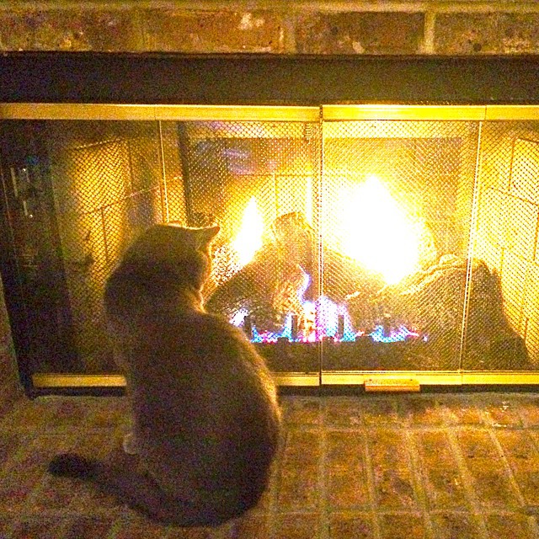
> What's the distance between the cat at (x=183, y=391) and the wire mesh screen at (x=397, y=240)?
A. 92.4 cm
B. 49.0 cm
B
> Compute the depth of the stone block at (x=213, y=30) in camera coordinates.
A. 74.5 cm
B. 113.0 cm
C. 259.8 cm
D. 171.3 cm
B
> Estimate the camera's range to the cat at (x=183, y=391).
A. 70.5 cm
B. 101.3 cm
B
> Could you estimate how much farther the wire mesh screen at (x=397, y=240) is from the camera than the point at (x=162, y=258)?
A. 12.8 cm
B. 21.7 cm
B
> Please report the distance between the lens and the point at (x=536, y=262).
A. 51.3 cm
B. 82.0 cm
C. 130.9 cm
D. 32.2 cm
C
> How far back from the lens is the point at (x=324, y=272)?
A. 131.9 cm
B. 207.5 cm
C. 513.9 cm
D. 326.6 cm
A
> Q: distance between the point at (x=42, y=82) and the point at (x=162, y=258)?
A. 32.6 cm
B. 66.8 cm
A
